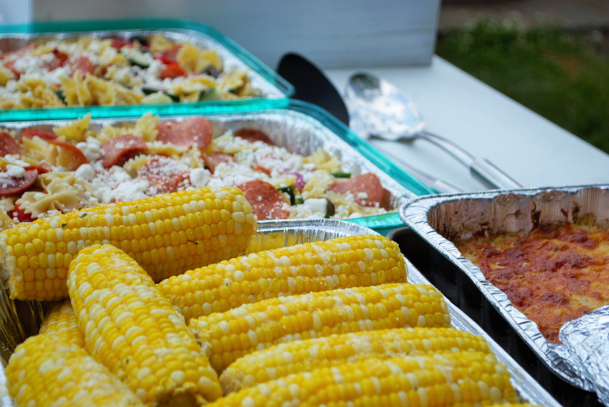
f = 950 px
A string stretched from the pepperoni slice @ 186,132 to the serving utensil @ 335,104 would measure 22.7 centimeters.
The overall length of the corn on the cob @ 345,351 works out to 16.5 centimeters.
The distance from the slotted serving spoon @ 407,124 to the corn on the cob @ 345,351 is 53.8 centimeters.
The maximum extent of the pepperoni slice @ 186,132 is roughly 5.5 centimeters.
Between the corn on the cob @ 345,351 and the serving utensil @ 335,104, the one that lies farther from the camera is the serving utensil.
